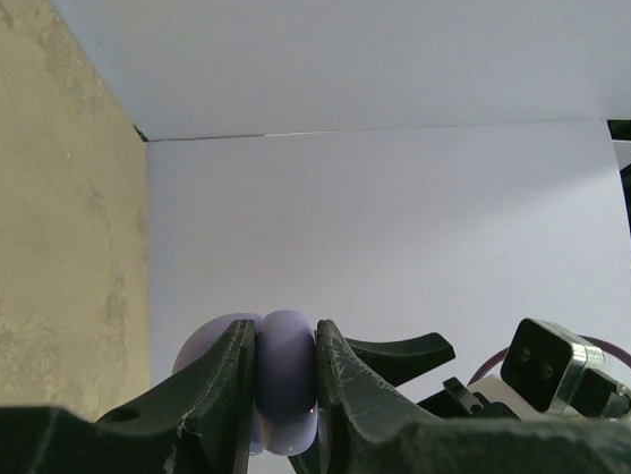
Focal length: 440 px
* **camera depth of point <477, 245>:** 32.8 inches
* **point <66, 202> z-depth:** 17.7 inches
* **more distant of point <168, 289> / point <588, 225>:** Point <588, 225>
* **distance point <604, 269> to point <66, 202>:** 36.2 inches
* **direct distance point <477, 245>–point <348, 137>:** 12.6 inches
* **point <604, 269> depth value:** 33.7 inches
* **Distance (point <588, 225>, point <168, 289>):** 31.8 inches
